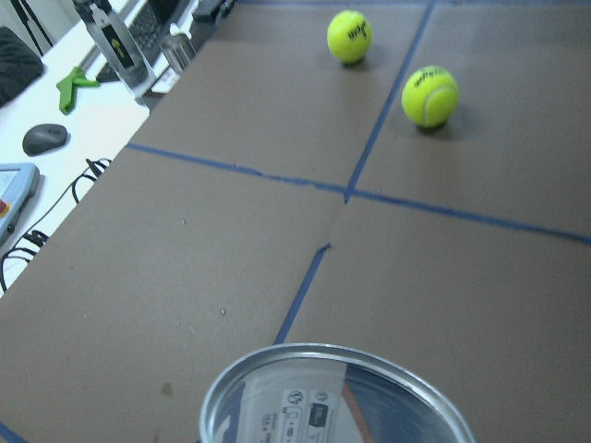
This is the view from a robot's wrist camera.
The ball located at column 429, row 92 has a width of 6.9 cm.
